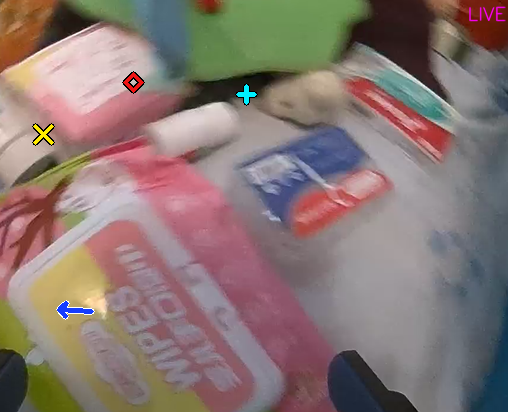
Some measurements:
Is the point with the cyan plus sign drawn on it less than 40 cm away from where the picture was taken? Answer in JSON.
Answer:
{"result": true}
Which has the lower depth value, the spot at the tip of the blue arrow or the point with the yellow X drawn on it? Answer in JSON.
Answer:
{"result": "spot at the tip of the blue arrow"}
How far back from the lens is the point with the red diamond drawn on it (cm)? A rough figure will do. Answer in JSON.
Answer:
{"result_cm": 19}
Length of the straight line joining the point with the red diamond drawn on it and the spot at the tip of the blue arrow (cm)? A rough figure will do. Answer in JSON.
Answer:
{"result_cm": 13}
